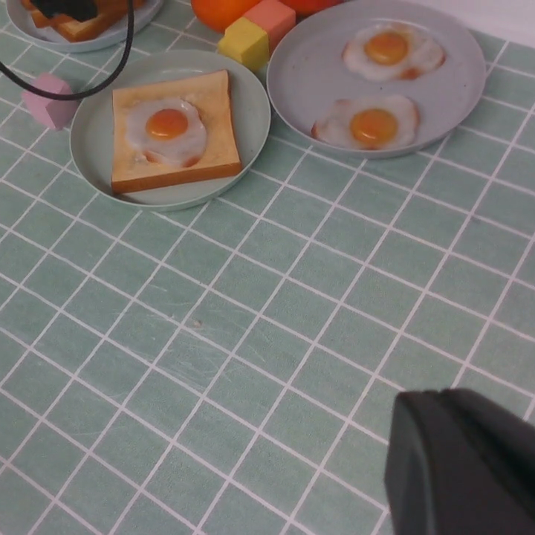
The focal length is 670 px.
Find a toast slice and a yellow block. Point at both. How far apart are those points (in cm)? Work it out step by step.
Toast slice: at (140, 175), depth: about 59.0 cm
Yellow block: at (245, 41), depth: about 62.7 cm
Offset in the image plane: about 16.2 cm
Depth offset = 62.7 - 59.0 = 3.7 cm
Straight-line distance = sqrt(offset in the image plane^2 + depth offset^2) = sqrt(16.2^2 + 3.7^2) = 16.6 cm
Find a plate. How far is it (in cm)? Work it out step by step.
Location: (179, 64)
Opposite edges: (99, 191), (248, 69)
Apparent span = sqrt((248 - 99)^2 + (191 - 69)^2) = 193 px
Actual span: about 18.1 cm
Distance from the camera = focal length * actual span / apparent span = 670 * 18.1 / 193 = 62.8 cm
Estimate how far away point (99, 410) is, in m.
0.51
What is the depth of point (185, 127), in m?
0.60
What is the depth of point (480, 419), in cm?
9.8
